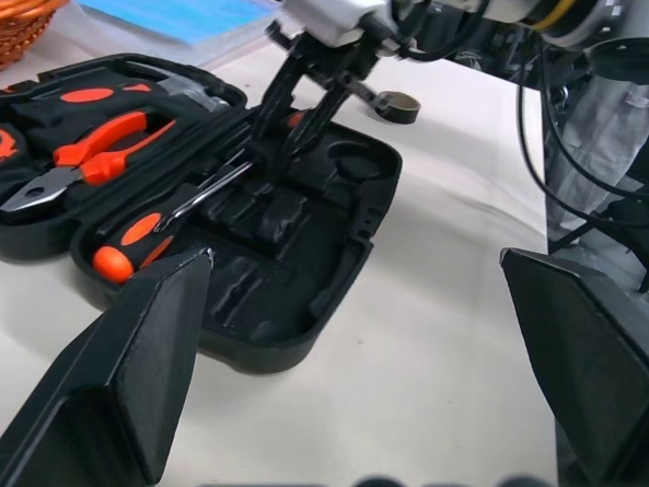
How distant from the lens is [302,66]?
277 millimetres

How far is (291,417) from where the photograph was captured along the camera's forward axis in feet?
0.635

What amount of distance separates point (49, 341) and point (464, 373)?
20.7 centimetres

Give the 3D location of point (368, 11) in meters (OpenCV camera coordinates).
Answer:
(0.023, -0.122, 0.225)

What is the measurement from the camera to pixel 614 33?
0.280 metres

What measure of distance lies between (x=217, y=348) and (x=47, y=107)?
22.4 cm

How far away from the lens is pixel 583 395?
7.3cm

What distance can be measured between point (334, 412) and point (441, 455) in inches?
2.08

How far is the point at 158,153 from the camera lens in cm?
28.5

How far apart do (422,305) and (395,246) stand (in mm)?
54

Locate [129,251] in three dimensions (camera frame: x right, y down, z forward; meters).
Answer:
(-0.100, 0.004, 0.219)

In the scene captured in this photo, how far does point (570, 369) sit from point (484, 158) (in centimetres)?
41.9

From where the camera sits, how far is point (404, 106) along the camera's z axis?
49.4 centimetres

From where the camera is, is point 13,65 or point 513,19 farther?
point 13,65

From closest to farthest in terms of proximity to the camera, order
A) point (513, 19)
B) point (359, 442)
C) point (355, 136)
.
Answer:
point (359, 442) → point (513, 19) → point (355, 136)

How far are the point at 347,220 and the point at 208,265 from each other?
203 mm

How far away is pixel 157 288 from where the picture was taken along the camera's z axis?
0.074 metres

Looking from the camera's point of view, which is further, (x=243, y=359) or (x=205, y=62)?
(x=205, y=62)

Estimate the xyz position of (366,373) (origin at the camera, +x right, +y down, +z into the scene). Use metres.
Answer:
(0.021, 0.067, 0.221)

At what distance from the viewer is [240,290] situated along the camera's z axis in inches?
8.73

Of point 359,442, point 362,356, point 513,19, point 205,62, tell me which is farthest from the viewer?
point 205,62

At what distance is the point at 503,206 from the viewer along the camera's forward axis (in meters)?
0.390

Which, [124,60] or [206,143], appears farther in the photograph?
[124,60]
